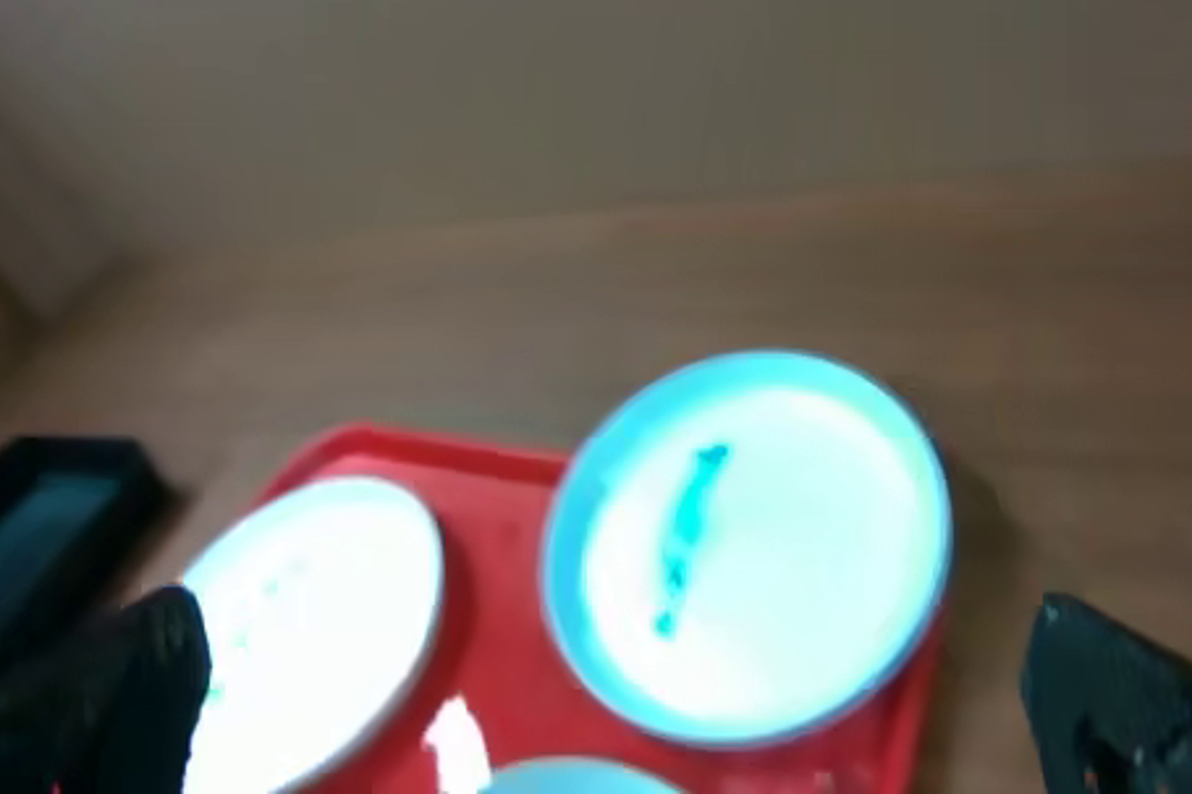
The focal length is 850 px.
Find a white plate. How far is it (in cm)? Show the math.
Location: (755, 483)
Endpoints: (546, 548), (949, 548)
Apparent size = 949 - 546 = 403 px
Physical size: about 18.5 cm
Distance = focal length * physical size / apparent size = 850 * 18.5 / 403 = 39.0 cm
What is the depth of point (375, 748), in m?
0.395
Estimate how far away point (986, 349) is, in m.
0.447
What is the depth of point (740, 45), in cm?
54.4
